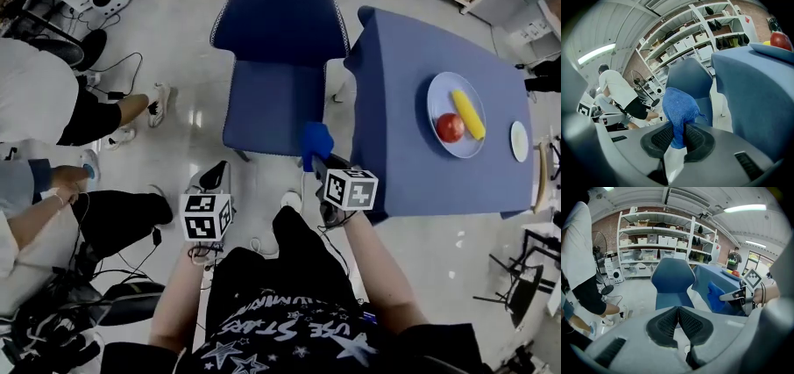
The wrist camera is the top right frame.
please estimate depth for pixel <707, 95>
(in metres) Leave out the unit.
0.462
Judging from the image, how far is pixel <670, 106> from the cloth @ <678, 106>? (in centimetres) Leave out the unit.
1.5
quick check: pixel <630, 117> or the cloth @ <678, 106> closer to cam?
cloth @ <678, 106>
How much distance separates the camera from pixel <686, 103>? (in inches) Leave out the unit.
4.1
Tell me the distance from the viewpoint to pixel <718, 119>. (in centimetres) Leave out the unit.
62.6
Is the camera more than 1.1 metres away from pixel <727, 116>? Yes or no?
No
